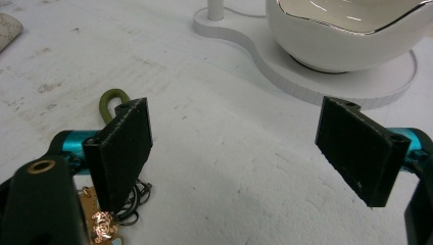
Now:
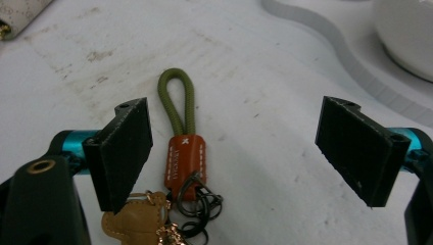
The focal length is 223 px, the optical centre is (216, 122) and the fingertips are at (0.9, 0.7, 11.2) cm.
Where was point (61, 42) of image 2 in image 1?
[14, 80]
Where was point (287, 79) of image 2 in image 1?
[212, 85]
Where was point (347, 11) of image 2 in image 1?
[260, 27]
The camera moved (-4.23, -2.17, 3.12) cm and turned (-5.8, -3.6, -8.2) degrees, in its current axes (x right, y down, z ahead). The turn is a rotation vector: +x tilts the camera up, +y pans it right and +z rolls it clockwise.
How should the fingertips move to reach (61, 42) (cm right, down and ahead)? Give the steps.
In image 1: (14, 80)
Lens distortion: small
Corrected for the turn = (14, 80) rotated by (5.8, 3.6, 8.2) degrees = (42, 32)
Shift in x = 42 - 61 = -19 px
Pixels from centre = 42 - 216 = -174 px
Depth = (focal length * move right - pixels from centre * move ahead) / shift = (223 * (-4.23) - (-174) * 3.12) / (-19) = (-943.29 - (-542.88)) / (-19) = -400.41 / (-19) = 21.1 cm
Right of the camera ~ -14.8 cm
Down from the camera ~ -7.7 cm
From the fingertips = (right, down, depth) - fingertips = (-14.8, -7.7, 21.1) - (0.9, 0.7, 11.2) = (-15.7, -8.4, 9.9) cm
Between the fingers? no
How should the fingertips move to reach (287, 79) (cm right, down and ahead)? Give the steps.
In image 1: (212, 85)
Lens distortion: small
Corrected for the turn = (212, 85) rotated by (5.8, 3.6, 8.2) degrees = (233, 62)
Shift in x = 233 - 287 = -54 px
Pixels from centre = 233 - 216 = 17 px
Depth = (focal length * move right - pixels from centre * move ahead) / shift = (223 * (-4.23) - 17 * 3.12) / (-54) = (-943.29 - 53.04) / (-54) = -996.33 / (-54) = 18.5 cm
Right of the camera = (x - centre x) * depth / focal length = (287 - 216) * 18.5 / 223 = 5.9 cm
Down from the camera = (y - centre y) * depth / focal length = (79 - 122) * 18.5 / 223 = -3.6 cm
From the fingertips = (right, down, depth) - fingertips = (5.9, -3.6, 18.5) - (0.9, 0.7, 11.2) = (5.0, -4.3, 7.3) cm
Between the fingers? no
